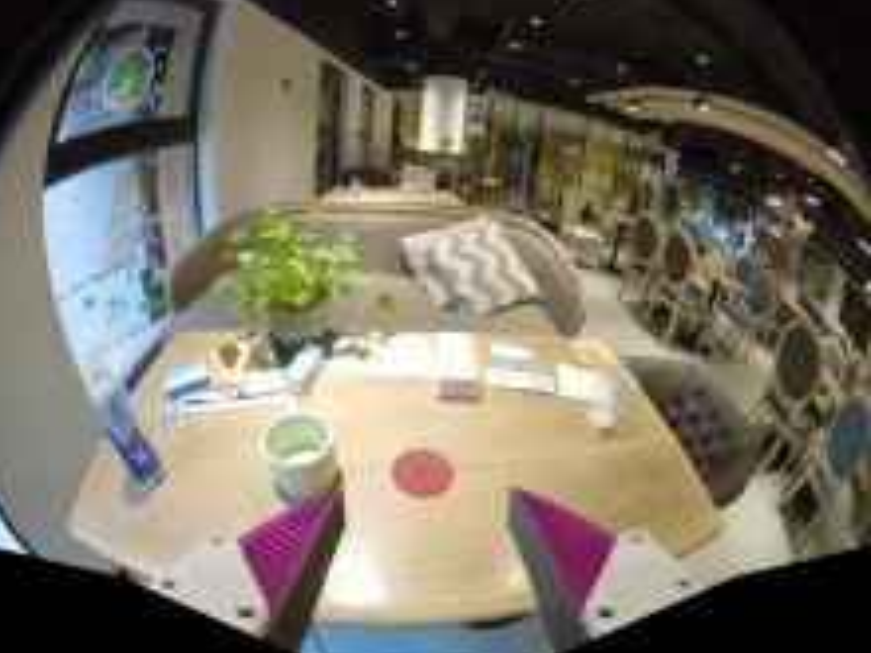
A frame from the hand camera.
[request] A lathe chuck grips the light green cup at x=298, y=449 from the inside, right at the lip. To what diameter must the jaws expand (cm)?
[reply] 8.9
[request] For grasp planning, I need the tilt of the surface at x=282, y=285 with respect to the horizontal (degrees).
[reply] 62
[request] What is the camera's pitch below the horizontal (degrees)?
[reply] 30
